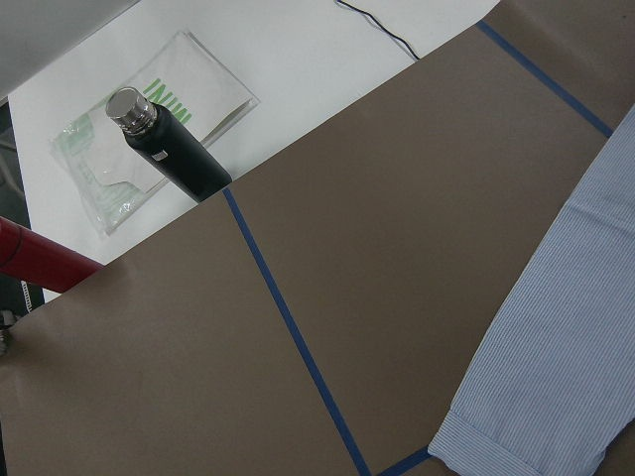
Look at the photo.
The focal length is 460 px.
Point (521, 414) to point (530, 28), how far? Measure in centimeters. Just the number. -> 45.7
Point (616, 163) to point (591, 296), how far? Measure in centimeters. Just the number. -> 14.7
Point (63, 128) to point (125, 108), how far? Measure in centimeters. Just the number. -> 48.7
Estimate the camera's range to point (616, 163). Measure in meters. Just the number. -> 0.475
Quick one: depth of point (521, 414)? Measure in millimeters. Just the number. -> 415
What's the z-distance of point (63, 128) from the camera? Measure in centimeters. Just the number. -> 95.6
